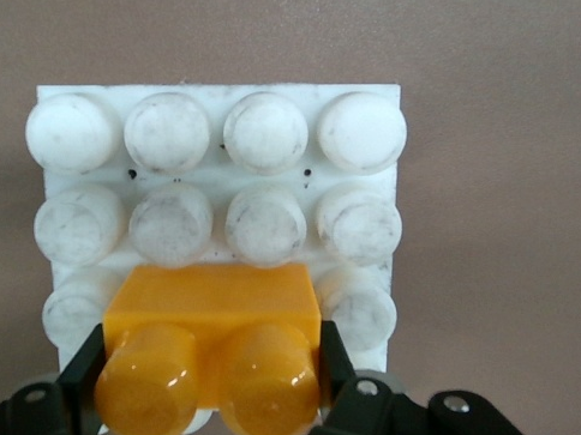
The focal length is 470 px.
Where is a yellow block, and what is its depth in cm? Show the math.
Location: (222, 337)
Edge pixels: (106, 355), (316, 353)
Size in the image = √((316 - 106)² + (355 - 353)²) = 210 px
True size ≈ 5.8 cm
Depth = focal length × true size / size in the image = 470 × 5.8 / 210 = 13.0 cm
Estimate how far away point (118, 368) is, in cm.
11.9
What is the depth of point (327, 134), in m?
0.149
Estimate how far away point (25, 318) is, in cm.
18.2
